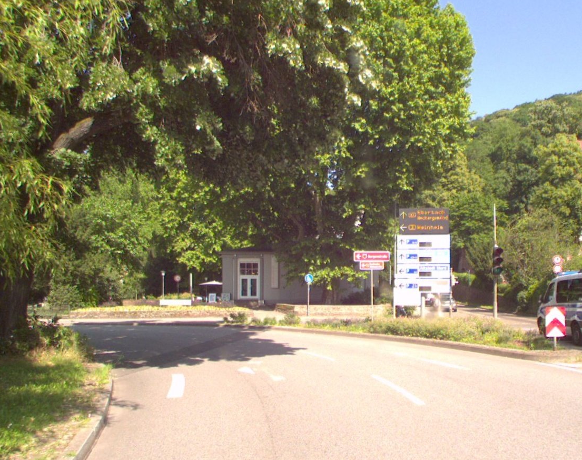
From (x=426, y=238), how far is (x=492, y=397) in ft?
44.7

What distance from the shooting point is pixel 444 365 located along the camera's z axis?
35.9 feet

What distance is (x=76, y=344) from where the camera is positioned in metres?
12.4

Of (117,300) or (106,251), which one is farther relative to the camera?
(117,300)

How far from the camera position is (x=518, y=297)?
41.3 meters

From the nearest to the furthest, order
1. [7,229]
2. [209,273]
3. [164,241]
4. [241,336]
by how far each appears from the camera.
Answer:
[7,229] → [241,336] → [164,241] → [209,273]

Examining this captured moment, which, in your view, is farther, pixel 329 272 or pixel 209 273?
pixel 209 273

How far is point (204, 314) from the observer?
36340 mm

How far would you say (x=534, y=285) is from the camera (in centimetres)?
3833

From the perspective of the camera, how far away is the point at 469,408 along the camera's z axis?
21.5 ft

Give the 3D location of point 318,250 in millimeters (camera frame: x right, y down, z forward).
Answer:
(2351, 1724, 41532)

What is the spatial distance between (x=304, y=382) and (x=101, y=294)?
39262mm

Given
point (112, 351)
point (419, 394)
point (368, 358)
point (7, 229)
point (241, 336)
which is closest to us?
point (7, 229)

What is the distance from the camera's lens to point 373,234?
136 feet

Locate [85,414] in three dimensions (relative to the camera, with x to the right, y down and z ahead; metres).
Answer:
(-2.58, 2.31, 6.43)

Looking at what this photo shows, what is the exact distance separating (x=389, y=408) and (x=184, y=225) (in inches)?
2650

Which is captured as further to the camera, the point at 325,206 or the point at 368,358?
the point at 325,206

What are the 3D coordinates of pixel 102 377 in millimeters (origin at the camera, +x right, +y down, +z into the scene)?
(-3469, 2716, 9536)

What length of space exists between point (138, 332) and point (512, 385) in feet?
64.0

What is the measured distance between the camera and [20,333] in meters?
12.3

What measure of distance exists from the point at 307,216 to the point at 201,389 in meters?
37.8

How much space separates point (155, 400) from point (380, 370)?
4.81 m

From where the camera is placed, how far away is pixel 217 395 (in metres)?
8.30
